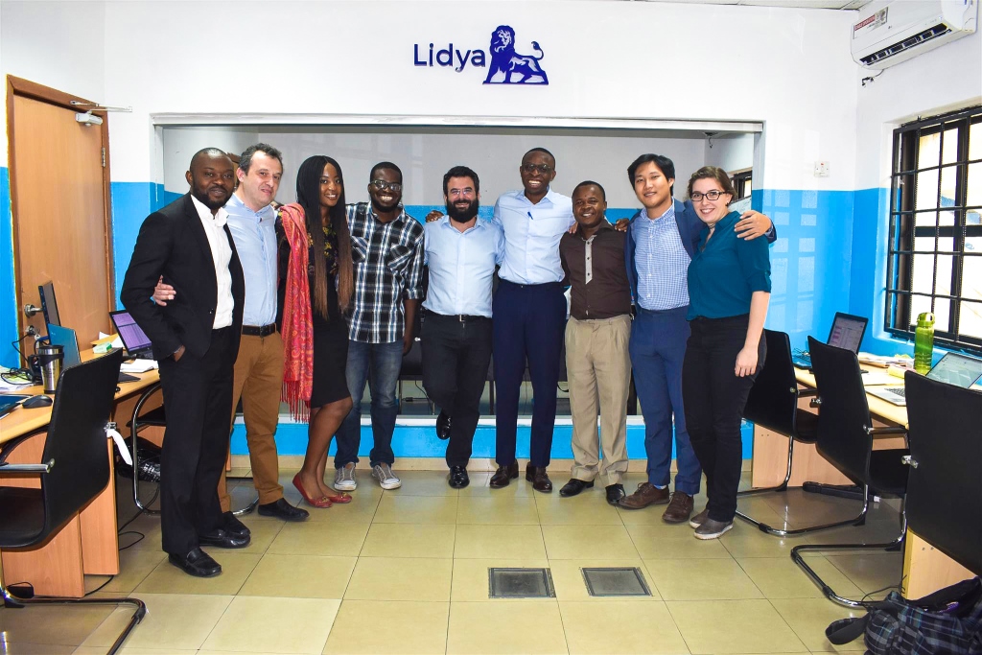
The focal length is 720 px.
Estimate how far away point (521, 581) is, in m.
2.914
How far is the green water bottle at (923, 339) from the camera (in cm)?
358.8
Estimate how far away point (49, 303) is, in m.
3.121
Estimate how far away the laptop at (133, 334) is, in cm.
384.6
